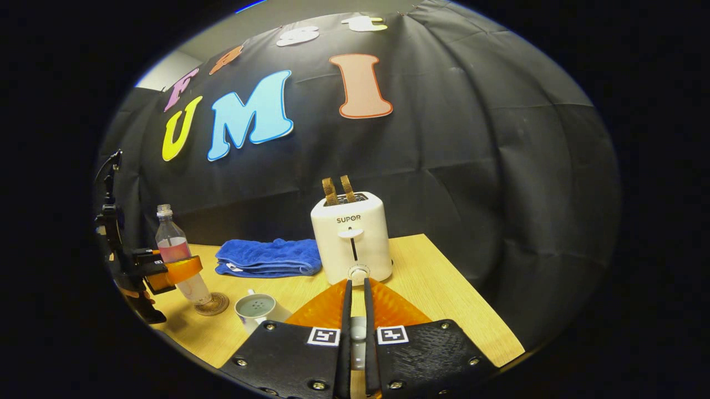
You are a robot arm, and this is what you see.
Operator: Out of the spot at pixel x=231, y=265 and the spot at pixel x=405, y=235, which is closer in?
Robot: the spot at pixel x=231, y=265
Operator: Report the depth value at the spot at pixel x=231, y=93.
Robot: 0.412 metres
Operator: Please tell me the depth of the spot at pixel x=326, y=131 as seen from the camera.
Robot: 0.456 metres
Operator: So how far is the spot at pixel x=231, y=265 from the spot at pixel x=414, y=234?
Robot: 0.526 metres
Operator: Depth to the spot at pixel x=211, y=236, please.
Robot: 0.507 metres
